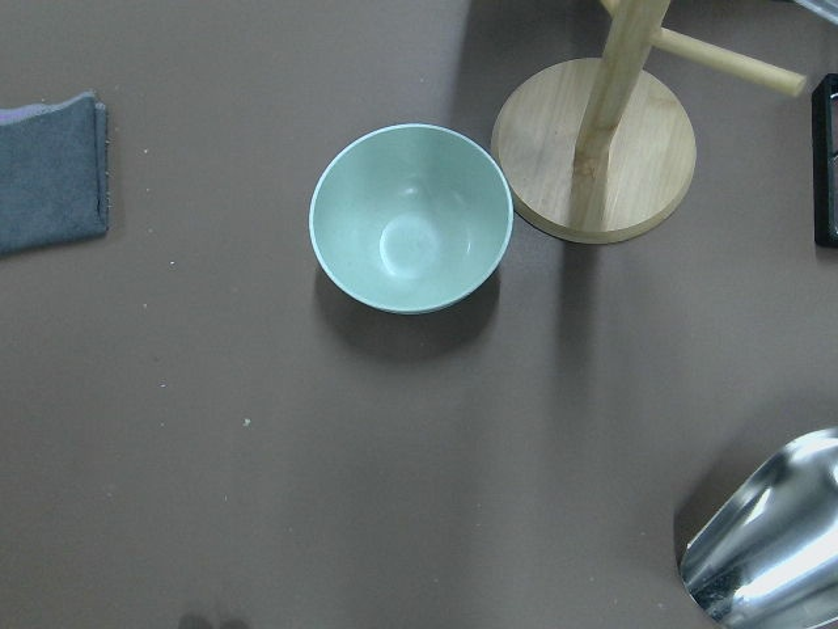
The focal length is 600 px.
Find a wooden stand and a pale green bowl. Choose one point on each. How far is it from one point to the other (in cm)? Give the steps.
Wooden stand: at (596, 152), depth ≈ 43.5 cm
Pale green bowl: at (410, 216), depth ≈ 44.2 cm
Offset in the image plane ≈ 14.1 cm
Depth offset = 44.2 − 43.5 = 0.7 cm
Total distance = √(offset in the image plane² + depth offset²) = √(14.1² + 0.7²) = 14.1 cm
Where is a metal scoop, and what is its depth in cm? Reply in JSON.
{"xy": [766, 544], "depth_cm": 36.2}
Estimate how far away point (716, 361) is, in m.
0.412
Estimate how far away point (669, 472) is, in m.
0.395
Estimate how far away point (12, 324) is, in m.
0.454
